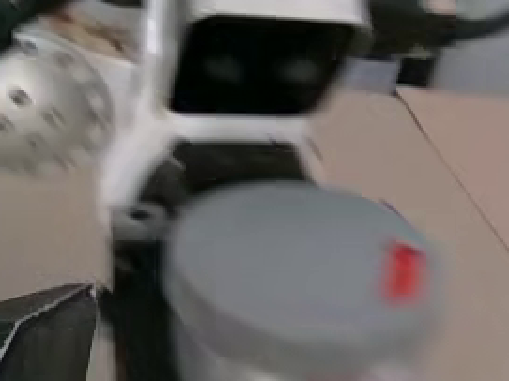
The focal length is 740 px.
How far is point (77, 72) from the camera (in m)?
0.245
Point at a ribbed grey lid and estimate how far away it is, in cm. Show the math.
Location: (295, 278)
Edge pixels: (167, 252), (434, 306)
Span in pixels = sqrt((434 - 167)^2 + (306 - 252)^2) = 272 px
Physical span: about 4.5 cm
Depth = focal length * physical span / span in pixels = 740 * 4.5 / 272 = 12.2 cm
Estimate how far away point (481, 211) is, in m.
0.564
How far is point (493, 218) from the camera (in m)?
0.556
